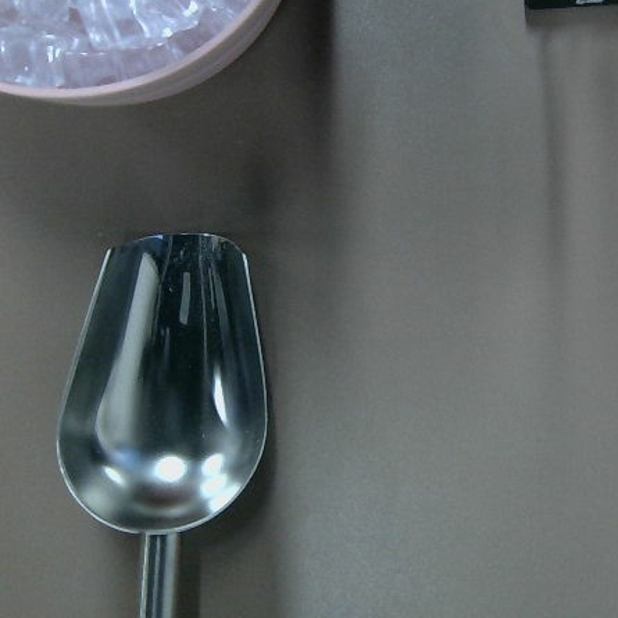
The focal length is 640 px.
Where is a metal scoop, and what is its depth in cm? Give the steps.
Pixel: (163, 396)
Edge pixels: (64, 398), (264, 448)
Size in pixels = √((264 - 64)² + (448 - 398)²) = 206 px
Physical size ≈ 9.7 cm
Distance from the camera = focal length × physical size / size in pixels = 640 × 9.7 / 206 = 30.1 cm
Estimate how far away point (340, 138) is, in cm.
34.9
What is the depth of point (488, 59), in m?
0.355
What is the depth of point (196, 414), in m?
0.313
